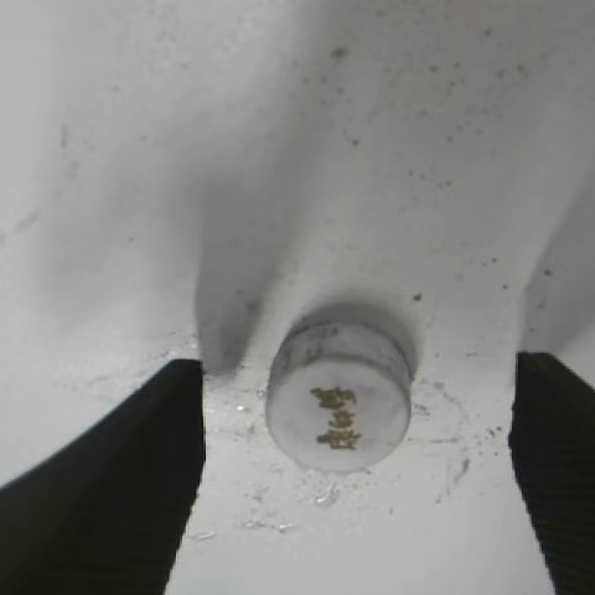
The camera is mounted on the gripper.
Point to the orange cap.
I can't see the orange cap here.
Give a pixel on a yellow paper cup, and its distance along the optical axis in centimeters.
There isn't a yellow paper cup in this view.
